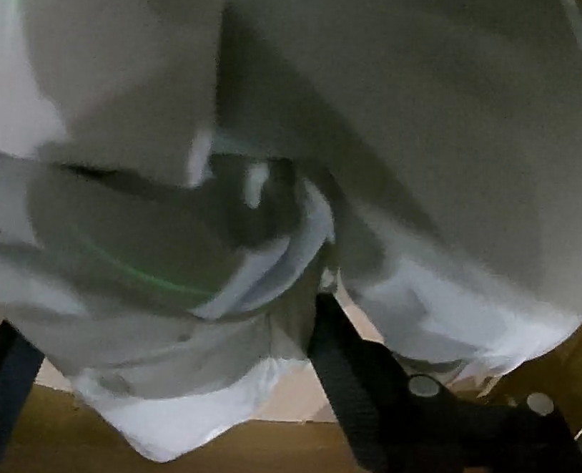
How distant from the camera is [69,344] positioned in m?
0.077

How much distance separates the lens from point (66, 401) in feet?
0.479

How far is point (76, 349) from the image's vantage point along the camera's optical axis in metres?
0.078

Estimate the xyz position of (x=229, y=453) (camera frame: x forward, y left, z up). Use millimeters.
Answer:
(174, 21, -94)

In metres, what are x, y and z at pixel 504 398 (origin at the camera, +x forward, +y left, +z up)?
(0.266, -0.154, -0.113)

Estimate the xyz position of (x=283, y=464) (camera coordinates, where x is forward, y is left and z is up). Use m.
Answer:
(0.185, -0.002, -0.105)

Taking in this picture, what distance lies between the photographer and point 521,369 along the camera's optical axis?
0.260 meters

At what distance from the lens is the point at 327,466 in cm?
19.7

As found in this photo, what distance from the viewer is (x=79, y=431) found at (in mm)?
142

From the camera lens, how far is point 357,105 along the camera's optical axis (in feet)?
0.240

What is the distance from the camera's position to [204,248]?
0.243 ft

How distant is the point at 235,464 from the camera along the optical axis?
172 millimetres
